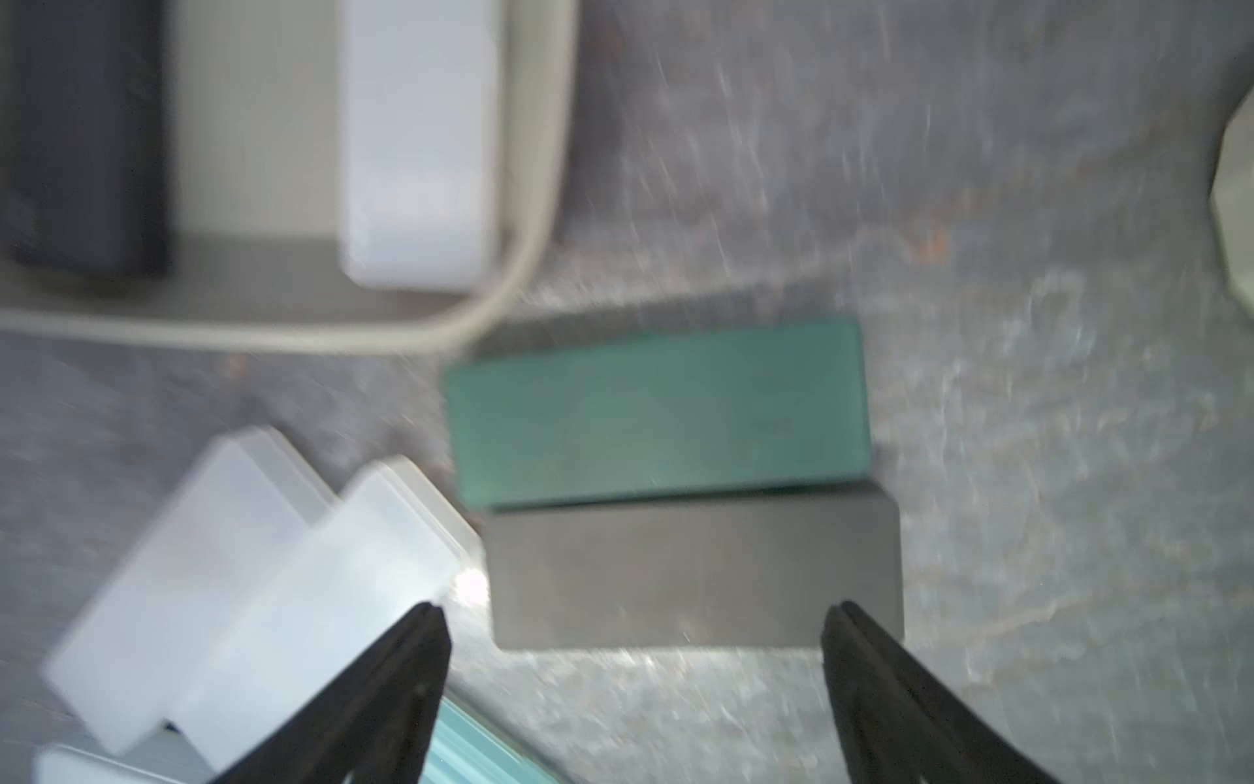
- width of the black case @ <691, 569> in centimeters? Tell me briefly.
- Probably around 6.5 cm.
- Sanity check: how long is the black case @ <691, 569> really in centimeters? Tell me briefly.
- Somewhere around 18.7 cm.
- Camera-to-black case @ <691, 569> range in centimeters? Tell me briefly.
- About 20.0 cm.
- So how far away from us is the dark green case @ <661, 407> in this picture in centimeters? Tell me briefly.
- Maybe 19.5 cm.
